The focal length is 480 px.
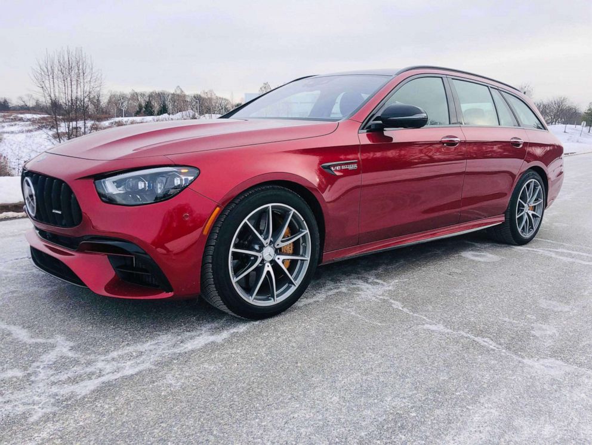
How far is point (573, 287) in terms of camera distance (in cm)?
356

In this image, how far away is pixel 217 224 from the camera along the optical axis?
2518 mm

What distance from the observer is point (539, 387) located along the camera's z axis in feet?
7.06

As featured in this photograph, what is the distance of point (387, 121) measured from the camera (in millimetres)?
3180

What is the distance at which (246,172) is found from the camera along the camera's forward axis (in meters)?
2.56

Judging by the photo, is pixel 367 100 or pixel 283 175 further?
pixel 367 100

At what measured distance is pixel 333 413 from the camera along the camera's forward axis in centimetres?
192

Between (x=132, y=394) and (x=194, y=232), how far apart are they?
0.81 metres

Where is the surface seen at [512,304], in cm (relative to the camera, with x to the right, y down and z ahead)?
(145, 55, 319)

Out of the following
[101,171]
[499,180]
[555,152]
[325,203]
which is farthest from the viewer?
[555,152]

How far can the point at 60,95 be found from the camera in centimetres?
4912

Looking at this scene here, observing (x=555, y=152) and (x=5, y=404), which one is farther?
(x=555, y=152)

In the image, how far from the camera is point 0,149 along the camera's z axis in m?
60.3

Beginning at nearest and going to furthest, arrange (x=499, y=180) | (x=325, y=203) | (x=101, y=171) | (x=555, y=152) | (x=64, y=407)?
1. (x=64, y=407)
2. (x=101, y=171)
3. (x=325, y=203)
4. (x=499, y=180)
5. (x=555, y=152)

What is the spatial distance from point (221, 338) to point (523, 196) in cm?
357

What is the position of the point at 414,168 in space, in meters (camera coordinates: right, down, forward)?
(0.86, -0.39, 3.47)

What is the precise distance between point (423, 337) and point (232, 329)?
1.06 meters

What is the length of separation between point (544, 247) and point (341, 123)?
113 inches

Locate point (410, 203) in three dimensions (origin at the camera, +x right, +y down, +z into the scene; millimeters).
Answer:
(846, -141, 3520)

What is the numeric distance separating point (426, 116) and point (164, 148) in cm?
178

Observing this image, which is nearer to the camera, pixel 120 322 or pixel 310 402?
pixel 310 402

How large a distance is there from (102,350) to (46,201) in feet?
2.88

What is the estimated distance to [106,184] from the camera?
2.37m
